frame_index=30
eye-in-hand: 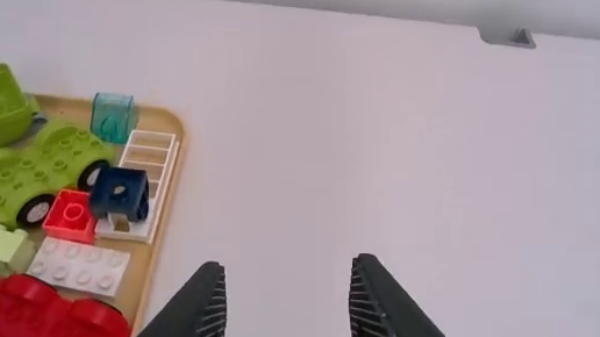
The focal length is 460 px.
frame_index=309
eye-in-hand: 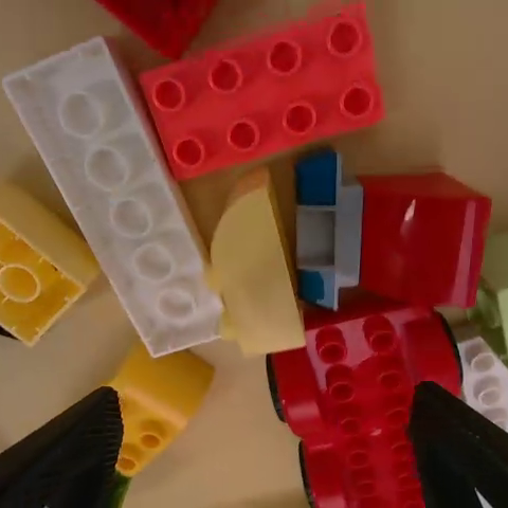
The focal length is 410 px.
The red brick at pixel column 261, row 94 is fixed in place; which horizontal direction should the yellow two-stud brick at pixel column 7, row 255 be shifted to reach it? right
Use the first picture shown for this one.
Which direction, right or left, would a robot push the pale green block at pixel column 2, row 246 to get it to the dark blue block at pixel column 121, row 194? right
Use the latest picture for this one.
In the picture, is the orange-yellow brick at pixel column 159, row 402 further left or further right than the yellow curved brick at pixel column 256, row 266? left
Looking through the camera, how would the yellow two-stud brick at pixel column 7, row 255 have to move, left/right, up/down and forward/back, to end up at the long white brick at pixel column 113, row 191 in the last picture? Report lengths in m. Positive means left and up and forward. (-0.032, +0.020, +0.002)
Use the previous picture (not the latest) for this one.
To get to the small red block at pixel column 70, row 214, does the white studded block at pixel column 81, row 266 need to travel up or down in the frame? up
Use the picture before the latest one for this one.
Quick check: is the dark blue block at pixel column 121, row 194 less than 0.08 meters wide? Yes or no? Yes
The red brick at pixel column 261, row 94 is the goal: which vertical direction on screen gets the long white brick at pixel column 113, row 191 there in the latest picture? up
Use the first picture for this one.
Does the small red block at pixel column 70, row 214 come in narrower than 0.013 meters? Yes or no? No
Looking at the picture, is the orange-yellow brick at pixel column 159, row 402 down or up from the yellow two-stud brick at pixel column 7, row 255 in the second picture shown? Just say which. down
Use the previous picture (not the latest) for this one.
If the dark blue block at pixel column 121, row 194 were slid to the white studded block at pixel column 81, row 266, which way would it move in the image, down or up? down
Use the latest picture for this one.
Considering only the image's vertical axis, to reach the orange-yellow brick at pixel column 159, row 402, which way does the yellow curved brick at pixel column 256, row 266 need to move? down
